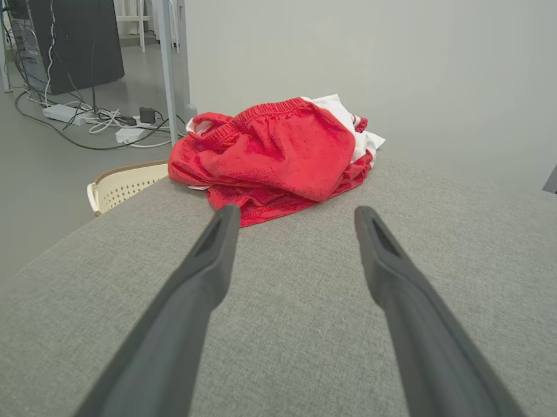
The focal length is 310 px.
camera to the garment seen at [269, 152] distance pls Around 0.312 m.
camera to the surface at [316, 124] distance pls Around 0.346 m.
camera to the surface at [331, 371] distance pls Around 0.188 m.
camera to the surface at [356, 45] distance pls Around 0.686 m.
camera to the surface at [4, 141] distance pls Around 1.324 m.
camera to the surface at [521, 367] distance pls Around 0.183 m.
